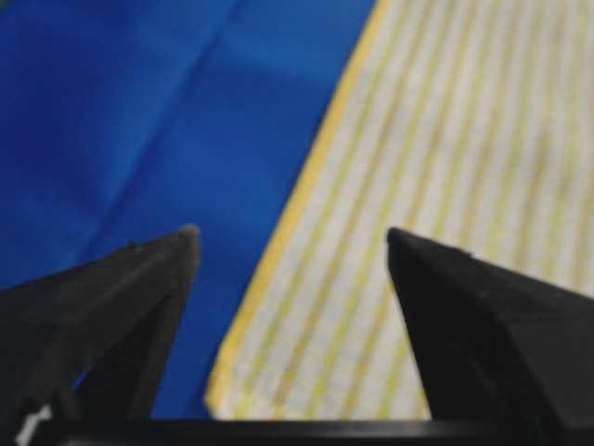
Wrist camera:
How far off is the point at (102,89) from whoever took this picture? Around 327 millimeters.
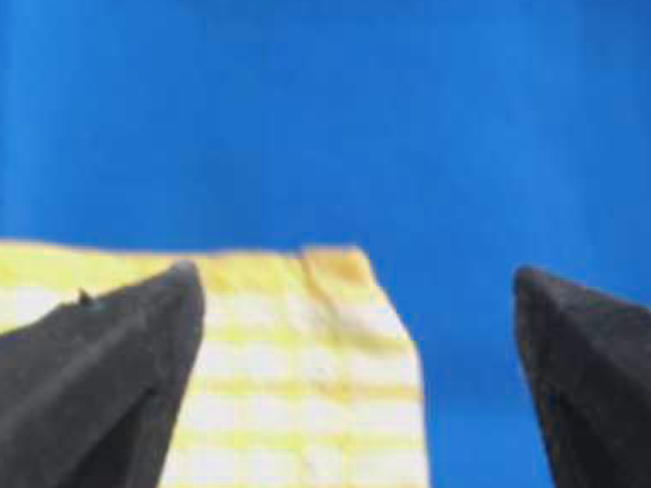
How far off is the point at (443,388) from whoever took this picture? Around 285 millimeters.
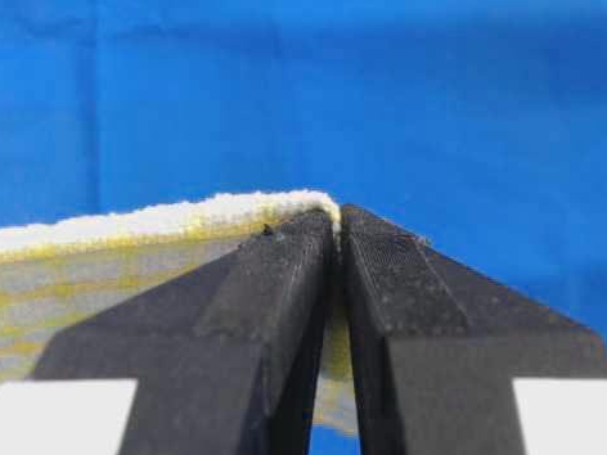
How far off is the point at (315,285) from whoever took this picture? Around 133 millimeters.
